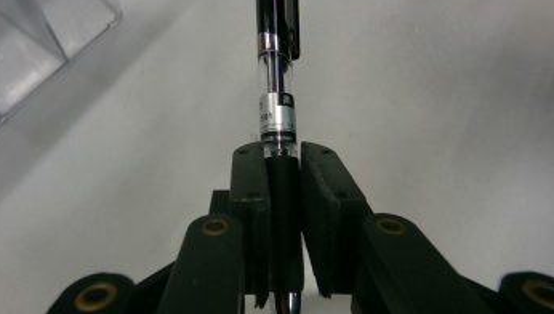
- which nearer the spot at (36, 135) vs the spot at (445, 185): spot at (36, 135)
- depth gap the spot at (7, 138) vs the spot at (314, 234) (mm): 70
- camera range to the spot at (412, 0) (mm): 243
- depth to the spot at (332, 80) (mm): 207
- lens-to-spot at (514, 249) distance (mm): 201
- distance from the spot at (7, 138) to the spot at (412, 0) (mm): 257
- d(the spot at (514, 249), the spot at (36, 135)) (mm): 257
